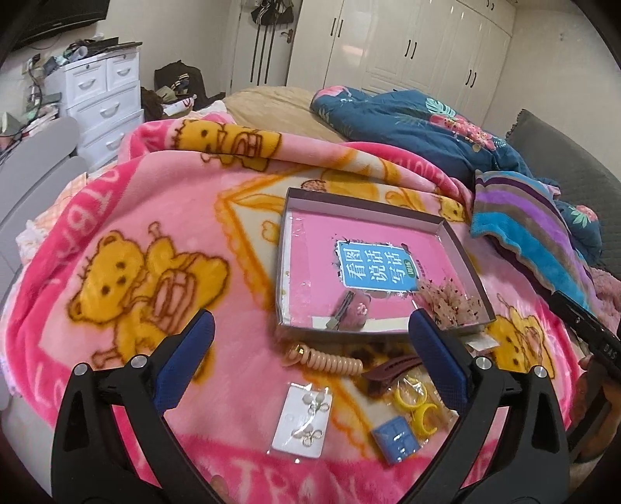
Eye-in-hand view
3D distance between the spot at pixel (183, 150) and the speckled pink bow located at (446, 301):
0.509 m
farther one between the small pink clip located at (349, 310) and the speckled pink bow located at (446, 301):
the speckled pink bow
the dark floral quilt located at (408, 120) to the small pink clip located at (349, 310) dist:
0.607 m
